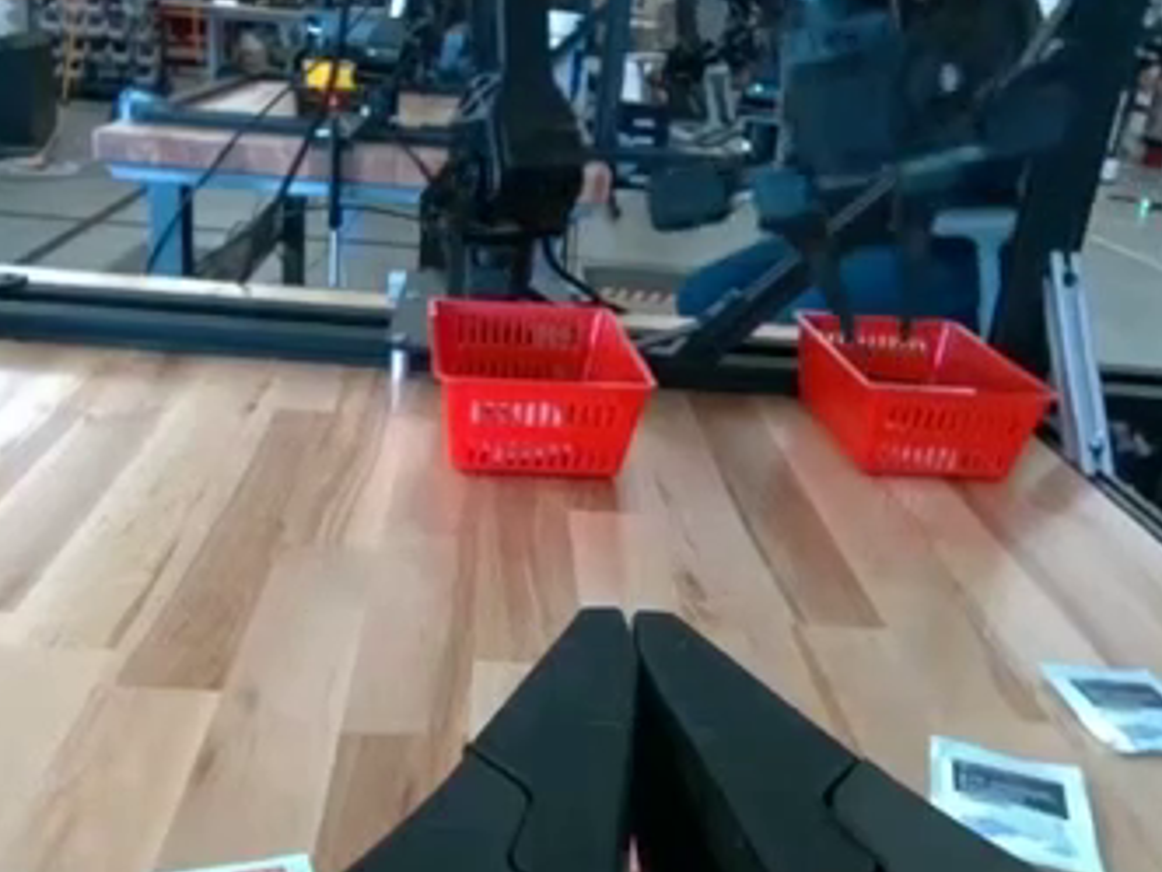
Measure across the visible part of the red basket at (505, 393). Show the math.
Actual size ≈ 10.6 cm
Edges: (442, 384), (645, 395)
Size in pixels = √((645 - 442)² + (395 - 384)²) = 203 px
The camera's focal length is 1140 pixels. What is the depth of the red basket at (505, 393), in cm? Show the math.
Depth = focal length × actual size / size in pixels = 1140 × 10.6 / 203 = 59.5 cm
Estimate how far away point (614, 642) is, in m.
0.10
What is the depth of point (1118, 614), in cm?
51.5
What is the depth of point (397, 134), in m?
1.60
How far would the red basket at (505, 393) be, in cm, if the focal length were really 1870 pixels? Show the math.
Depth = focal length × actual size / size in pixels = 1870 × 10.6 / 203 = 97.6 cm
